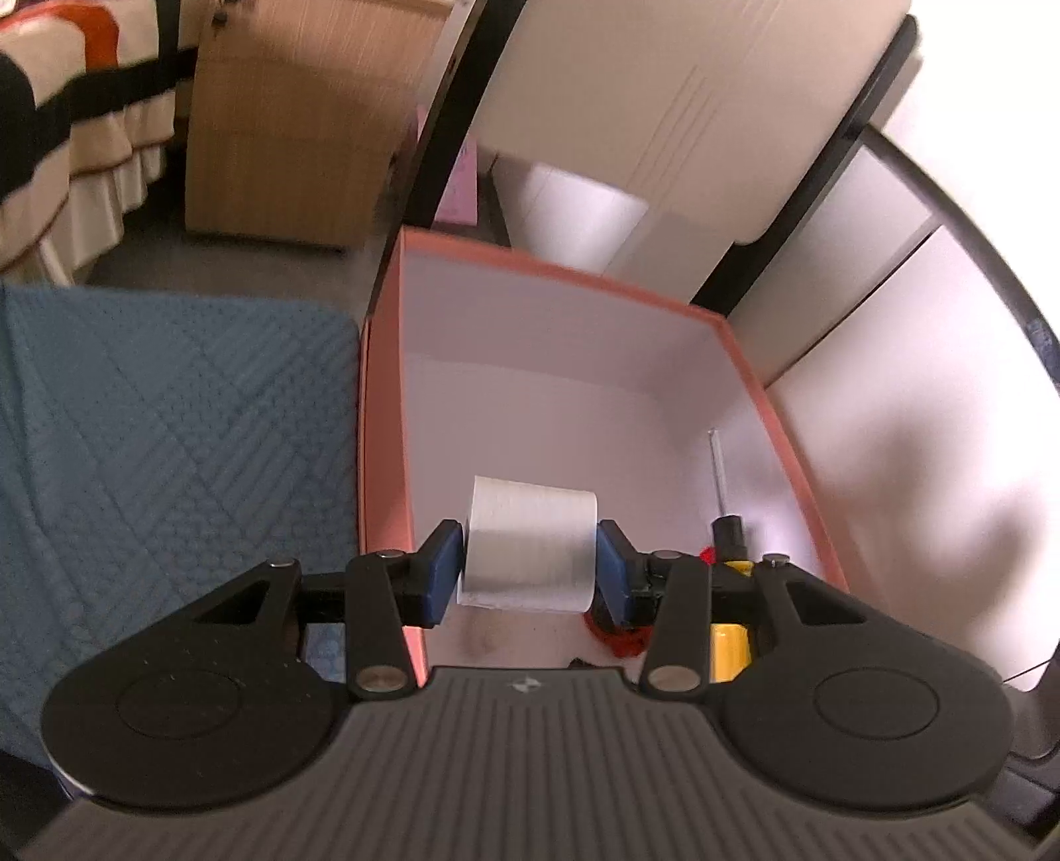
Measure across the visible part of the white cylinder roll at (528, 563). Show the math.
True size ≈ 3.8 cm
Endpoints: (522, 610), (540, 486)
Apparent size = √((540 - 522)² + (610 - 486)²) = 125 px
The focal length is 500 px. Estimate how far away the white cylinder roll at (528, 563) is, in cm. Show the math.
Depth = focal length · true size / apparent size = 500 · 3.8 / 125 = 15.2 cm
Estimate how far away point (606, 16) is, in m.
0.226
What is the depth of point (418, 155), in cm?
28.1
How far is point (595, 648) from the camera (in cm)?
31.2
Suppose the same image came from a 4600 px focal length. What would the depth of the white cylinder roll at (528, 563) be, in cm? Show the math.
Depth = focal length · true size / apparent size = 4600 · 3.8 / 125 = 139.8 cm
